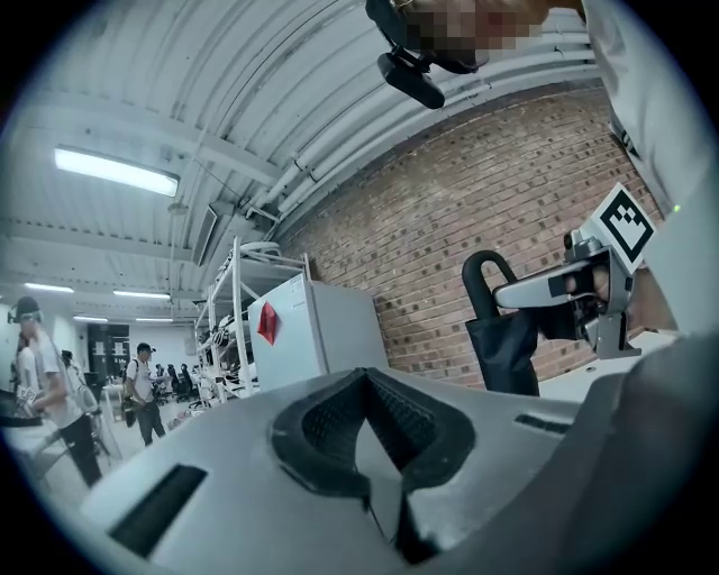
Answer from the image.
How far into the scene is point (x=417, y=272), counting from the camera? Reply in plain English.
It's about 98.3 centimetres away.
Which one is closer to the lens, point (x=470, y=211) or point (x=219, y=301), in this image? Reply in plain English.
The nearer one is point (x=470, y=211).
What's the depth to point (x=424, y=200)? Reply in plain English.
Estimated at 97.9 centimetres.
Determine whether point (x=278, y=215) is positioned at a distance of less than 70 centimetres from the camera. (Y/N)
N
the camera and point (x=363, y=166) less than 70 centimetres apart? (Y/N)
N
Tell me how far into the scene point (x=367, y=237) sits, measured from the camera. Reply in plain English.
It's about 119.3 centimetres away.
